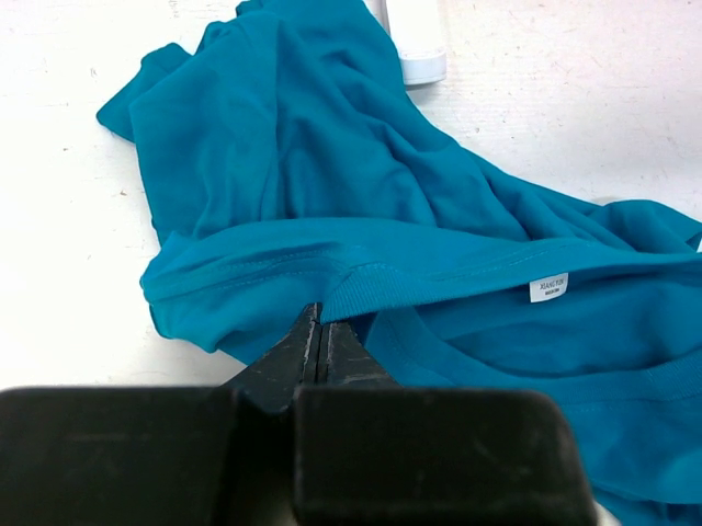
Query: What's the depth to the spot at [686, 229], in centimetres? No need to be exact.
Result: ~23 cm
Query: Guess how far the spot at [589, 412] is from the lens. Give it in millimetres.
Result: ~199 mm
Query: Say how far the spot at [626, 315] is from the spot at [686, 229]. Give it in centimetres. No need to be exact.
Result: ~7 cm
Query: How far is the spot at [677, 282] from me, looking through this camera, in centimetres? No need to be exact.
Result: ~20 cm
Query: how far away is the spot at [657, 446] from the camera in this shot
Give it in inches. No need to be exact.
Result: ~7 in
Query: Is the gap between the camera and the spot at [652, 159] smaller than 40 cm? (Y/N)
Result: Y
